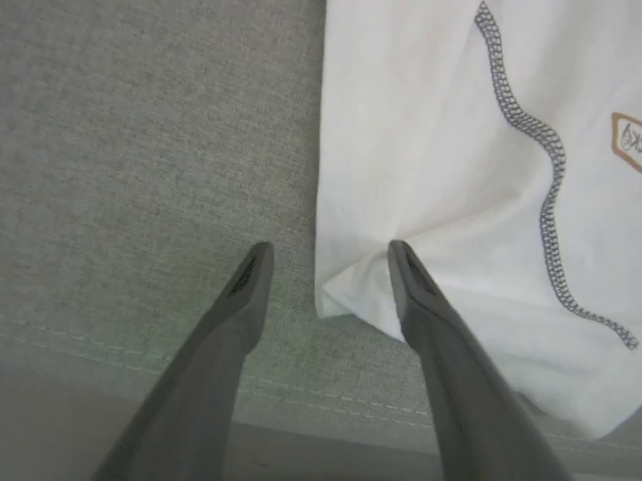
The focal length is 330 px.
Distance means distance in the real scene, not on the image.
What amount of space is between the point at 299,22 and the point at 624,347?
0.685 ft

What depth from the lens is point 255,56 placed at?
12.2 cm

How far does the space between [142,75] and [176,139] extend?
27 millimetres

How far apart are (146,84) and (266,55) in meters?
0.045

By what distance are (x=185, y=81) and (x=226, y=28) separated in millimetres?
26

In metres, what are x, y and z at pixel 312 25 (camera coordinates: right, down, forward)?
(-0.003, -0.085, 0.126)

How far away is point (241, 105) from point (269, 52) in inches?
0.95

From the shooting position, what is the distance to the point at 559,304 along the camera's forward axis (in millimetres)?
144

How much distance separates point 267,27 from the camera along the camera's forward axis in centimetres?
12.2

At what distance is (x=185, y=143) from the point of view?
115mm

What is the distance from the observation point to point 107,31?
4.35 inches

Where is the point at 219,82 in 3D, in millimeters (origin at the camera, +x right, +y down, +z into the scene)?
(-38, -59, 120)

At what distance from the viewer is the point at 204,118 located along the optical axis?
118 mm

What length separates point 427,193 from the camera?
12.3cm

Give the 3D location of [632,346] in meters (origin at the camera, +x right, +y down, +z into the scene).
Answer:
(0.150, 0.052, 0.153)

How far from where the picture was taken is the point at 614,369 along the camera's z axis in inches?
5.97

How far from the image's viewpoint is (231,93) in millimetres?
120

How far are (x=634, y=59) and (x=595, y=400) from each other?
16.4 cm
